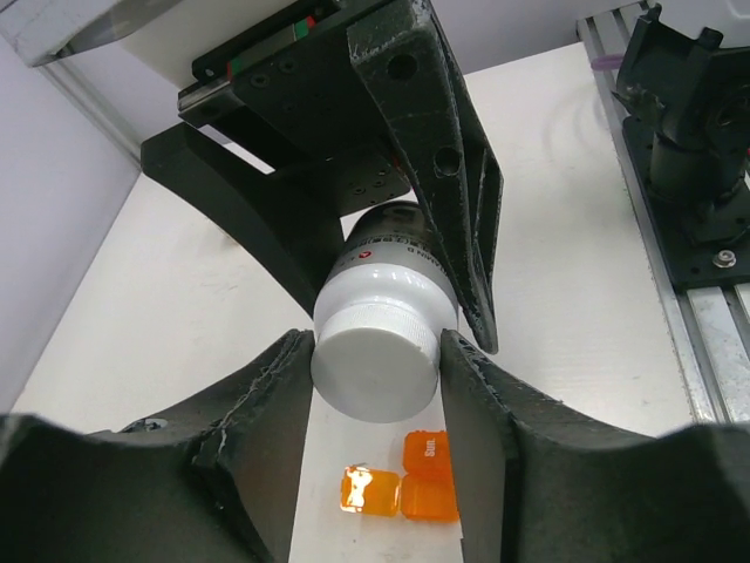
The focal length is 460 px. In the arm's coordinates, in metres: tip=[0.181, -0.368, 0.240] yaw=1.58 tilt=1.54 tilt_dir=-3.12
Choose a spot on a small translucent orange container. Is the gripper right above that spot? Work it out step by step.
Small translucent orange container: pixel (370, 492)
Going straight down, the gripper lands at: (497, 499)
Offset right in the picture ≈ -0.078 m
Offset up in the picture ≈ 0.003 m
Picture right, in the arm's axes = (cos(yaw), sin(yaw)) = (cos(1.58), sin(1.58)) = (-0.009, 1.000)
Picture up, in the arm's axes = (-sin(yaw), cos(yaw)) = (-1.000, -0.009)
Move = offset right · picture right + offset up · picture up = -0.078 · (-0.009, 1.000) + 0.003 · (-1.000, -0.009) = (-0.002, -0.078) m
Target = tip + move = (0.181, -0.368) + (-0.002, -0.078) = (0.179, -0.446) m
Distance to move = √((-0.002)² + (-0.078)²) = 0.078 m
Lined up (within 0.02 m)? 0.078 ≥ 0.02, so no
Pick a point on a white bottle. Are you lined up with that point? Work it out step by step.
White bottle: pixel (387, 304)
Going straight down, the gripper lands at: (497, 499)
Offset right in the picture ≈ 0.009 m (as if seen from straight overhead; perspective puts the point's pixel left of the landing spot)
Offset up in the picture ≈ 0.003 m
Picture right, in the arm's axes = (cos(yaw), sin(yaw)) = (cos(1.58), sin(1.58)) = (-0.009, 1.000)
Picture up, in the arm's axes = (-sin(yaw), cos(yaw)) = (-1.000, -0.009)
Move = offset right · picture right + offset up · picture up = 0.009 · (-0.009, 1.000) + 0.003 · (-1.000, -0.009) = (-0.003, 0.009) m
Target = tip + move = (0.181, -0.368) + (-0.003, 0.009) = (0.178, -0.359) m
Distance to move = √((-0.003)² + 0.009²) = 0.009 m
Lined up (within 0.02 m)? 0.009 < 0.02, so yes
